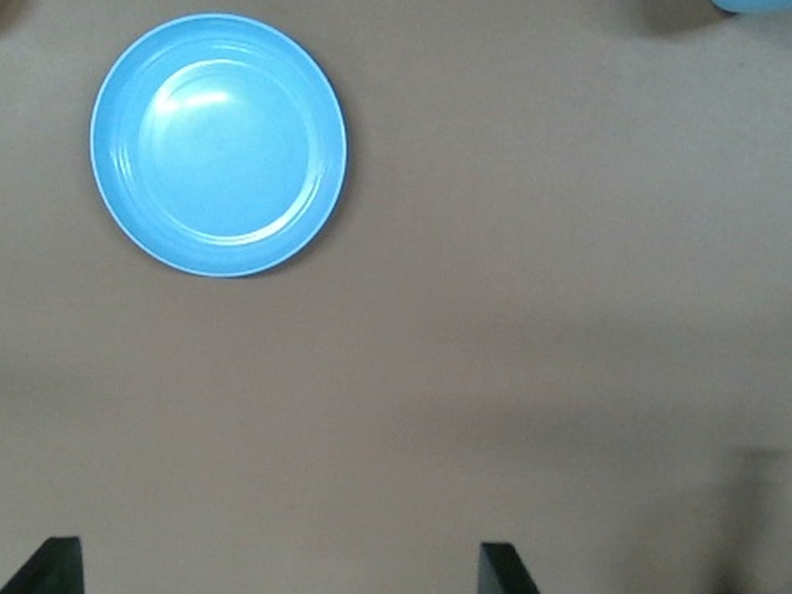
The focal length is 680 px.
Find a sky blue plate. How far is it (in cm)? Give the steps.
Location: (218, 145)
Edges: (218, 14), (218, 277)
Size in pixels = 277 - 14 = 263 px
Physical size ≈ 20.1 cm
Distance = focal length · physical size / size in pixels = 680 · 20.1 / 263 = 52.0 cm
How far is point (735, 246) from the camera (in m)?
0.55
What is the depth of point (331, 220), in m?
0.56
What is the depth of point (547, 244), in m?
0.56
